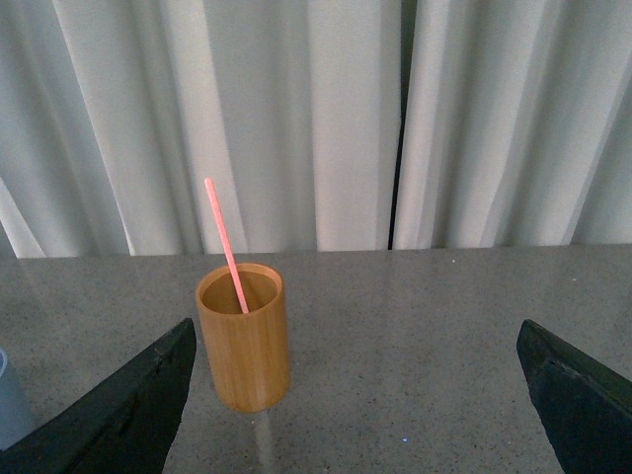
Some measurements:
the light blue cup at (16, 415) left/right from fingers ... left by 10.6in
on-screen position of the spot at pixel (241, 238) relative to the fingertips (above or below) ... above
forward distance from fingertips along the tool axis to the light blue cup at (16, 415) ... 5.5in
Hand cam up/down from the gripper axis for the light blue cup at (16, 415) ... down
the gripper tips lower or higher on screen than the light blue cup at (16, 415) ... higher
